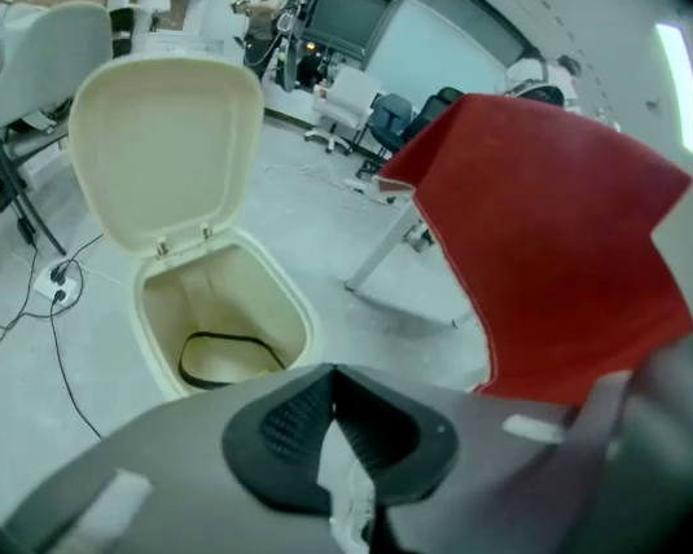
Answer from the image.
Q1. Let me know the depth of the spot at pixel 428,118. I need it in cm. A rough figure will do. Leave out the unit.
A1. 140

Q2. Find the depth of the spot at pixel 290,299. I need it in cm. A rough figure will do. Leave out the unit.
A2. 29

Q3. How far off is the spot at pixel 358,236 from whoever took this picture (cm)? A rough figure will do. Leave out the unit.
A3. 109

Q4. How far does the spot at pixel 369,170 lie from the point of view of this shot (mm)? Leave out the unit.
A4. 1585

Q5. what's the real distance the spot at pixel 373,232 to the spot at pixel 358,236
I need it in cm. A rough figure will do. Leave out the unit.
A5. 14

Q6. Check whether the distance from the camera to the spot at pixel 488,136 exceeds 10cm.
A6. yes

